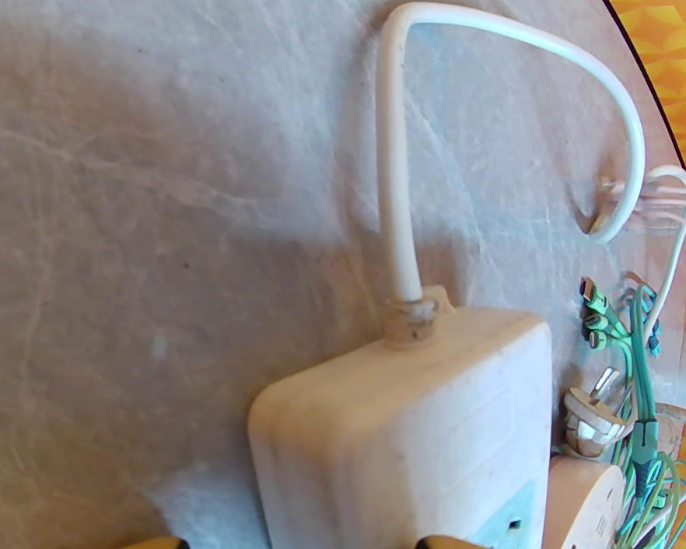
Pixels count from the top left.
The camera is separated from the power strip near (408, 435) by 9.2 centimetres.
The camera sees point (544, 435) at a depth of 13.1 centimetres.
Point (23, 288) and the power strip near (408, 435) are 7.1 centimetres apart.
Point (295, 257) lies at roughly 10.9 centimetres from the camera.
From the lens, point (418, 405) is about 9.4 centimetres away.
